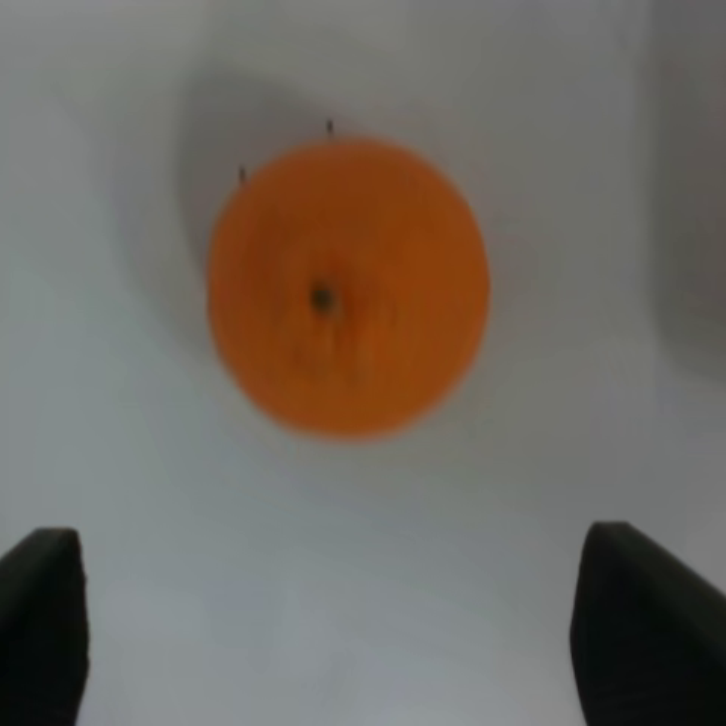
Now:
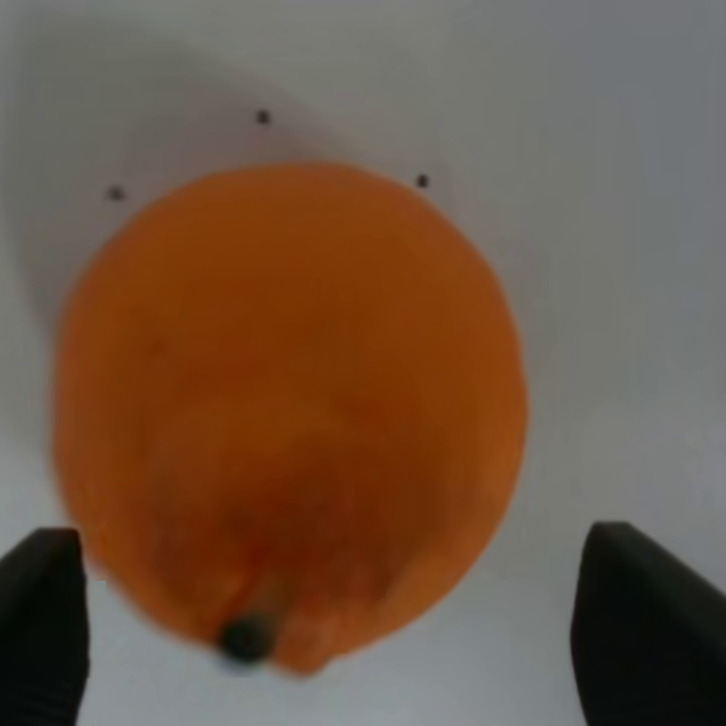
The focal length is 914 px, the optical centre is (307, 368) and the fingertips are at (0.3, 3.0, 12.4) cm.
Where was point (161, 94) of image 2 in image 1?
[269, 110]
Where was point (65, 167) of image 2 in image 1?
[211, 155]
